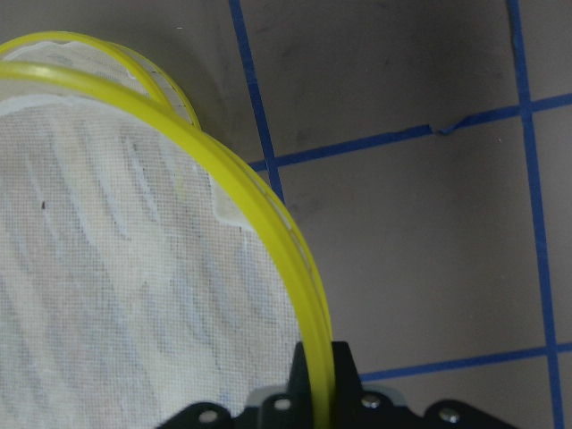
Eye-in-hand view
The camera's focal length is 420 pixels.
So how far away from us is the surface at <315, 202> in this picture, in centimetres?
40.6 centimetres

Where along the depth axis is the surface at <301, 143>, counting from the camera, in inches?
15.6 inches

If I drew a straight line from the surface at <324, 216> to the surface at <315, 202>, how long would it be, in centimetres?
1.7 centimetres

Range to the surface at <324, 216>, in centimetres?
40.8 centimetres

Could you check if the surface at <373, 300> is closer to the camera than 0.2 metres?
nope

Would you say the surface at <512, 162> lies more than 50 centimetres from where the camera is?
nope

